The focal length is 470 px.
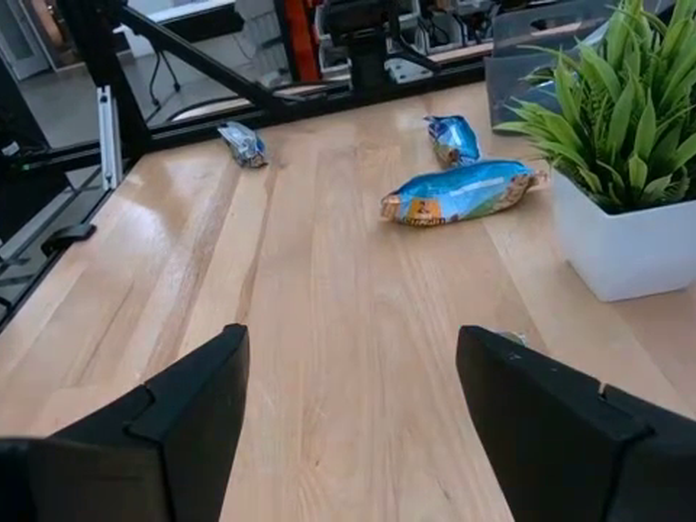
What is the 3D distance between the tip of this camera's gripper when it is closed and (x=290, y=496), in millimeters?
155

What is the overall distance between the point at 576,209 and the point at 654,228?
0.129 ft

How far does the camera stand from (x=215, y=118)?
2.333 feet

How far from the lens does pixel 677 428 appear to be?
6.4 centimetres

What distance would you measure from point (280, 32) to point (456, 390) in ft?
8.133

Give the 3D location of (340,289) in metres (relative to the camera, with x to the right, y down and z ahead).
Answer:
(-0.007, 0.021, 0.349)

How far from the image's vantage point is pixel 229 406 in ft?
0.278

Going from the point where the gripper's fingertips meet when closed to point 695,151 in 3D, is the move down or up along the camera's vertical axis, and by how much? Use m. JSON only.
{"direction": "up", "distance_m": 0.068}

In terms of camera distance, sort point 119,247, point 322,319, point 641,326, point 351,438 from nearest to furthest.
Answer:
1. point 351,438
2. point 641,326
3. point 322,319
4. point 119,247

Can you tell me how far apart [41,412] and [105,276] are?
6.20 inches

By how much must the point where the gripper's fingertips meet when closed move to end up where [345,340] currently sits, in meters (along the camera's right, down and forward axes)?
(-0.004, 0.032, 0.197)

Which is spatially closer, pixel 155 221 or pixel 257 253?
pixel 257 253

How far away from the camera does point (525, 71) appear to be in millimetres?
474

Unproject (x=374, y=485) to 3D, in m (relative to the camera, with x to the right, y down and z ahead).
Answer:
(0.012, 0.107, 0.226)

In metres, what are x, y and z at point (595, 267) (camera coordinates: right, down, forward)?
(0.143, 0.004, 0.285)

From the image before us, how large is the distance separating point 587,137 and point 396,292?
0.150m

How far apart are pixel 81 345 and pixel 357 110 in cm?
47.3

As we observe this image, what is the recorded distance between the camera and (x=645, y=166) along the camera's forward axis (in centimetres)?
23.0

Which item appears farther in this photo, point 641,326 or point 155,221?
point 155,221

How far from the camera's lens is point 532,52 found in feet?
1.611

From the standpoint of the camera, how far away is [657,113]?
23.2 cm

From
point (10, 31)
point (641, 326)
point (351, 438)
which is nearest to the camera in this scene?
point (351, 438)

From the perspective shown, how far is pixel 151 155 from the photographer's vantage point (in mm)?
687

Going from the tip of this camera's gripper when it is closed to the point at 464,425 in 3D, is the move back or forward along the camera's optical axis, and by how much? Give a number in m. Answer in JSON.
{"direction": "forward", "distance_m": 0.135}

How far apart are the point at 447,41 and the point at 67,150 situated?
1.860 m

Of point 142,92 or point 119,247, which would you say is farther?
point 142,92

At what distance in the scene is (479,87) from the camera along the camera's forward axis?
0.642 meters
